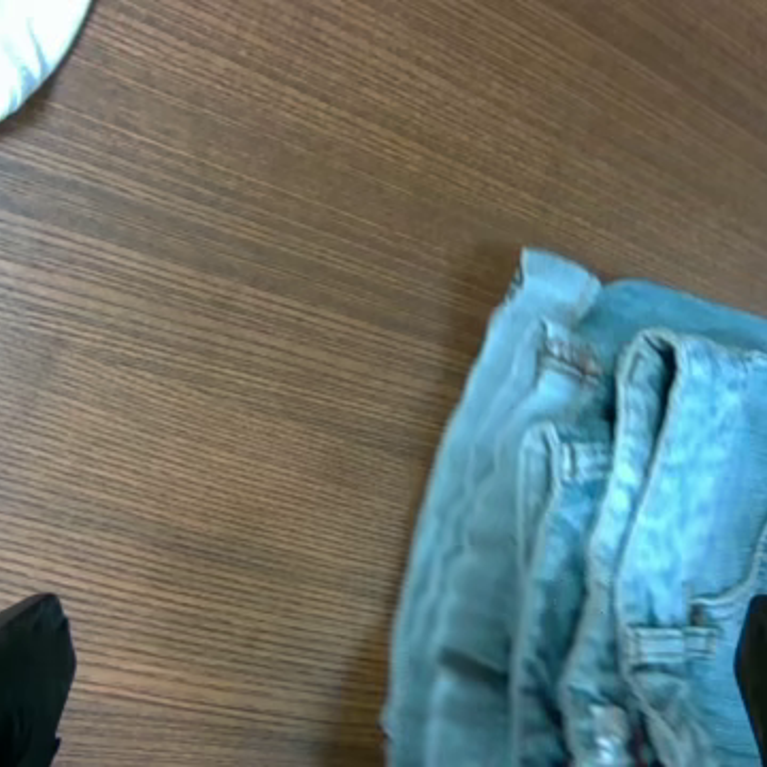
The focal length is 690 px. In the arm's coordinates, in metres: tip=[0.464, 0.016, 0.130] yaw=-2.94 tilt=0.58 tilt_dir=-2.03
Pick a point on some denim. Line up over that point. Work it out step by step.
Denim: pixel (687, 403)
Where the gripper would land: (244, 483)
Error right in the picture ~ 0.115 m
Error up in the picture ~ 0.029 m
Picture right, in the arm's axes = (cos(yaw), sin(yaw)) = (cos(-2.94), sin(-2.94)) = (-0.980, -0.200)
Picture up, in the arm's axes = (-sin(yaw), cos(yaw)) = (0.200, -0.980)
Move = error right * picture right + error up * picture up = 0.115 * (-0.980, -0.200) + 0.029 * (0.200, -0.980) = (-0.107, -0.051) m
Goal = tip + move = (0.464, 0.016) + (-0.107, -0.051) = (0.357, -0.035) m
Distance to move = sqrt((-0.107)**2 + (-0.051)**2) = 0.119 m
Lined up to begin with (within 0.02 m)? 0.119 >= 0.02, so no
